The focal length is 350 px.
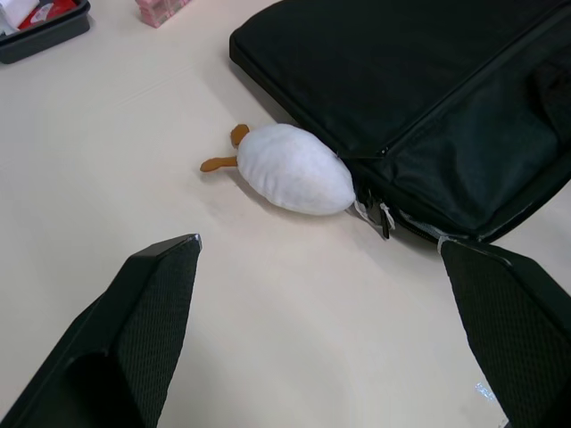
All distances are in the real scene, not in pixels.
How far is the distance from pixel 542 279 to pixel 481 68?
0.265m

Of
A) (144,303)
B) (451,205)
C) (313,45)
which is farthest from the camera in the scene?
(313,45)

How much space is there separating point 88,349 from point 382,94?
0.269 meters

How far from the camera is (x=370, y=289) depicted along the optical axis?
23.3cm

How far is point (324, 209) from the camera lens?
251 mm

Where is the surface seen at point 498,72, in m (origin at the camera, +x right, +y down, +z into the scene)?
(0.165, -0.110, 0.273)

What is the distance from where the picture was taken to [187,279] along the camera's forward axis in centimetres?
9.3

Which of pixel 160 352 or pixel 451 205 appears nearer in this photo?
pixel 160 352

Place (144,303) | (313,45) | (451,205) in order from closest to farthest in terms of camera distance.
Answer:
(144,303), (451,205), (313,45)

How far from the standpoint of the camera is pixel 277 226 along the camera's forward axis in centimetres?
25.8

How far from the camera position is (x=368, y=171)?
24.8 centimetres

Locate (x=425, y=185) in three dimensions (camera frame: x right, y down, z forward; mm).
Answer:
(92, -18, 235)

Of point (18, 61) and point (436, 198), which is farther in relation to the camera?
point (18, 61)

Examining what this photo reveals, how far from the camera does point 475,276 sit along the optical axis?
0.084 metres

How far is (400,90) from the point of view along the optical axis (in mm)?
275

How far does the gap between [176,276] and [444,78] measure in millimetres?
272

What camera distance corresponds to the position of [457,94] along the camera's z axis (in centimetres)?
26.5

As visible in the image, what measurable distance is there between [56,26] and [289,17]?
24.6 cm

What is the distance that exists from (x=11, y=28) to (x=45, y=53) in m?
0.041

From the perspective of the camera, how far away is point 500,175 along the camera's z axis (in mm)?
235

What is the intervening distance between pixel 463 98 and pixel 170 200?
23.6 cm

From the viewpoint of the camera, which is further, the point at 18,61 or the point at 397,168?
the point at 18,61

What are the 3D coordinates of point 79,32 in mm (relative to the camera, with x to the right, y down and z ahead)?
(-230, -200, 385)
